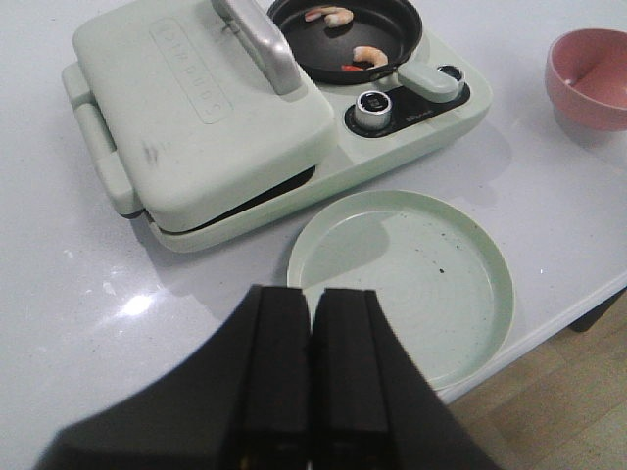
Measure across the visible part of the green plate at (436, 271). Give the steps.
True span ~ 18.3 cm
Opposite edges: (314, 216), (505, 336)
Span in the image = sqrt((505 - 314)**2 + (336 - 216)**2) = 226 px
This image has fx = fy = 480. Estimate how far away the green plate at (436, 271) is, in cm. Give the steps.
Depth = focal length * true span / span in the image = 480 * 18.3 / 226 = 38.9 cm
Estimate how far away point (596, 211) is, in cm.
46.5
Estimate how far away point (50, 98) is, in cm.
55.2
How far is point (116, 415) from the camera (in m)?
0.07
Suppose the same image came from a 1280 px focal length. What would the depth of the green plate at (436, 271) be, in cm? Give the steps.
Depth = focal length * true span / span in the image = 1280 * 18.3 / 226 = 103.6 cm
